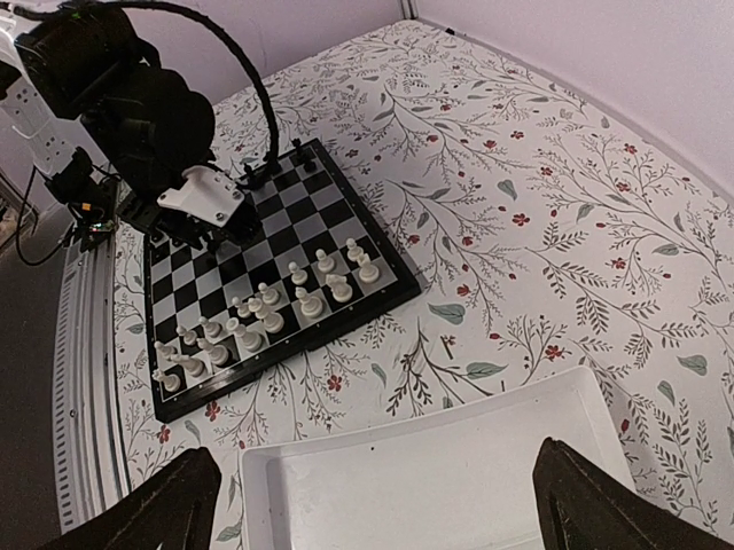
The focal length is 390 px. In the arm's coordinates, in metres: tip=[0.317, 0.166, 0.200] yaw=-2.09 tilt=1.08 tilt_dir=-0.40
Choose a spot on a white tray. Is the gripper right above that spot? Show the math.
White tray: at (442, 480)
Spot straight below the gripper: (432, 497)
Offset right in the image: about 0.008 m
Offset up in the image: about 0.013 m
Image right, in the arm's axes = (cos(yaw), sin(yaw)) = (cos(-2.09), sin(-2.09)) = (-0.496, -0.868)
Image up, in the arm's axes = (-sin(yaw), cos(yaw)) = (0.868, -0.496)
Move = offset right * image right + offset up * image up = 0.008 * (-0.496, -0.868) + 0.013 * (0.868, -0.496) = (0.007, -0.013) m
New position = tip + move = (0.317, 0.166) + (0.007, -0.013) = (0.324, 0.153) m
Distance to move = sqrt(0.007^2 + (-0.013)^2) = 0.015 m
Lined up (within 0.02 m)? 0.015 < 0.02, so yes
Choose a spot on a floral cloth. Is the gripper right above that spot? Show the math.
Floral cloth: at (564, 246)
Spot straight below the gripper: (432, 497)
Offset right in the image: about 0.146 m
Offset up in the image: about 0.201 m
Image right, in the arm's axes = (cos(yaw), sin(yaw)) = (cos(-2.09), sin(-2.09)) = (-0.496, -0.868)
Image up, in the arm's axes = (-sin(yaw), cos(yaw)) = (0.868, -0.496)
Move = offset right * image right + offset up * image up = 0.146 * (-0.496, -0.868) + 0.201 * (0.868, -0.496) = (0.102, -0.226) m
New position = tip + move = (0.317, 0.166) + (0.102, -0.226) = (0.419, -0.060) m
Distance to move = sqrt(0.102^2 + (-0.226)^2) = 0.248 m
Lined up (within 0.02 m)? 0.248 >= 0.02, so no
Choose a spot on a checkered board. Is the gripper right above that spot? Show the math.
Checkered board: at (312, 211)
Spot straight below the gripper: (432, 497)
Offset right in the image: about -0.101 m
Offset up in the image: about 0.289 m
Image right, in the arm's axes = (cos(yaw), sin(yaw)) = (cos(-2.09), sin(-2.09)) = (-0.496, -0.868)
Image up, in the arm's axes = (-sin(yaw), cos(yaw)) = (0.868, -0.496)
Move = offset right * image right + offset up * image up = -0.101 * (-0.496, -0.868) + 0.289 * (0.868, -0.496) = (0.301, -0.056) m
New position = tip + move = (0.317, 0.166) + (0.301, -0.056) = (0.618, 0.110) m
Distance to move = sqrt(0.301^2 + (-0.056)^2) = 0.306 m
Lined up (within 0.02 m)? 0.306 >= 0.02, so no
